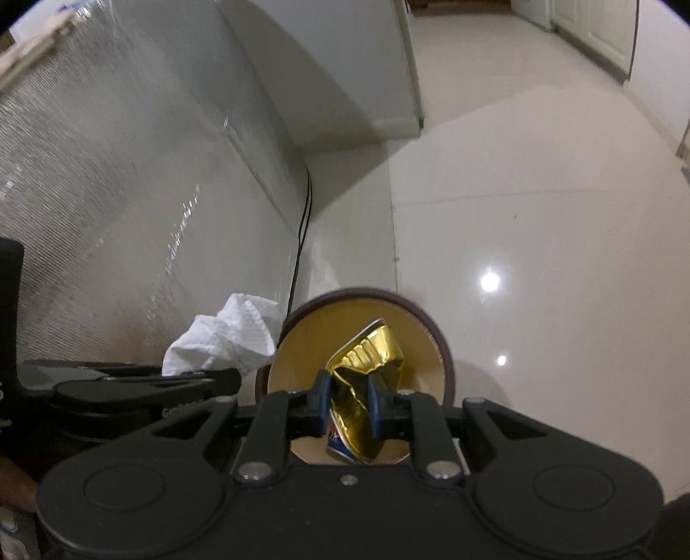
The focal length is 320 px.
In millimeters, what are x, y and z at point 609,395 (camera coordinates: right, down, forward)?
(516, 192, 467)

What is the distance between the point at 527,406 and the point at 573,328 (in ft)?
0.646

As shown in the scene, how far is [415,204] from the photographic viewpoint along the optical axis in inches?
31.47

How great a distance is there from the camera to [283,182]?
744mm

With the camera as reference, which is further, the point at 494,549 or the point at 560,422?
the point at 560,422

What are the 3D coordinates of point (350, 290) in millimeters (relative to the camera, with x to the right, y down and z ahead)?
(-1, -11, 422)

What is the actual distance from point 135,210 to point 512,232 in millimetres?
751

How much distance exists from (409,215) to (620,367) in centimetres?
62.3

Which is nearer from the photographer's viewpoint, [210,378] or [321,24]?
[210,378]

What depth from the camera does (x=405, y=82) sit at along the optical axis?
76.5 centimetres

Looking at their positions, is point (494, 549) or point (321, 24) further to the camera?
point (321, 24)

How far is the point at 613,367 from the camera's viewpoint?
0.488 meters

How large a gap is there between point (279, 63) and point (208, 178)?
510mm

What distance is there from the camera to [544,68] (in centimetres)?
100.8

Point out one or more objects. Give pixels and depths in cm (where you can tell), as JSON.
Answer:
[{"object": "crumpled gold foil wrapper", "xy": [366, 366], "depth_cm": 13.6}, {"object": "tissue", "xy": [229, 339], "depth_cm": 20.1}, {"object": "black cable", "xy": [302, 232]}]

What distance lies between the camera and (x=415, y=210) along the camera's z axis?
31.10 inches

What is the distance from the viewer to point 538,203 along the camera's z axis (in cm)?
70.6

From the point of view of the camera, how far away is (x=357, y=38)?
64.3 centimetres
